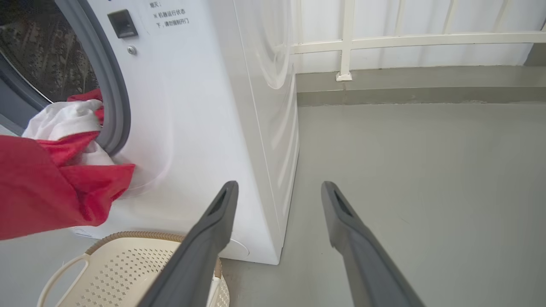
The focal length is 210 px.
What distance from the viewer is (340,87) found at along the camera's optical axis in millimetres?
966

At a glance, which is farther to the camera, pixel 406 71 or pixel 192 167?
pixel 406 71

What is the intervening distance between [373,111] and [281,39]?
664mm

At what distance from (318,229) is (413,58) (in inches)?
41.52

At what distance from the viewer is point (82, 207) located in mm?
268

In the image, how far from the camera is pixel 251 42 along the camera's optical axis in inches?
8.98

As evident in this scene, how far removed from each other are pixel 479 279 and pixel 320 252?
0.309 m

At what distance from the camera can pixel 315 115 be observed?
949 mm

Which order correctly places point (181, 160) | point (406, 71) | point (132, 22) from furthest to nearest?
point (406, 71) → point (181, 160) → point (132, 22)

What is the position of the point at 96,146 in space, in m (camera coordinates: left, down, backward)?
(0.254, -0.037, -0.292)

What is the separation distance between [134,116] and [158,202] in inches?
6.05

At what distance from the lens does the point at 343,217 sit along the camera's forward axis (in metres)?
0.084

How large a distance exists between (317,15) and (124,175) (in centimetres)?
102.5

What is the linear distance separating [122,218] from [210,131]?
339 mm

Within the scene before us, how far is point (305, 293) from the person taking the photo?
1.364 feet

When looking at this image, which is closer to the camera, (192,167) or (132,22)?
(132,22)

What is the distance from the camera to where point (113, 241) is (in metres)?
0.409

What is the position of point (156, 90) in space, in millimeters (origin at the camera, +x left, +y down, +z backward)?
(125, -87, -220)

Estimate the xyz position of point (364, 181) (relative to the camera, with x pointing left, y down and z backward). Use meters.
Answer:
(-0.268, 0.028, -0.614)

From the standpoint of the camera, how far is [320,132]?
834 millimetres

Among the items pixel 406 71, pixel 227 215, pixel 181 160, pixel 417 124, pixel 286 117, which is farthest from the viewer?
pixel 406 71

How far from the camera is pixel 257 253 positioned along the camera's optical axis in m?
0.416

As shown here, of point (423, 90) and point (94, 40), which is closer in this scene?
point (94, 40)
